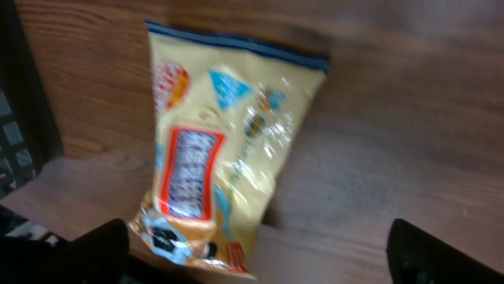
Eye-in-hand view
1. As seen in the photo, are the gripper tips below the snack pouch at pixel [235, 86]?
Yes.
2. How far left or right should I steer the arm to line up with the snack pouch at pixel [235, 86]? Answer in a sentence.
Lining my fingers up with the snack pouch at pixel [235, 86] takes a sideways move of 1.1 centimeters to the left.
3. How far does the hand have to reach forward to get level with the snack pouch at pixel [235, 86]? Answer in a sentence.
The gripper's remaining advance to be level with the snack pouch at pixel [235, 86] is 9.9 centimeters.
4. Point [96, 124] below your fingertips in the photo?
No.
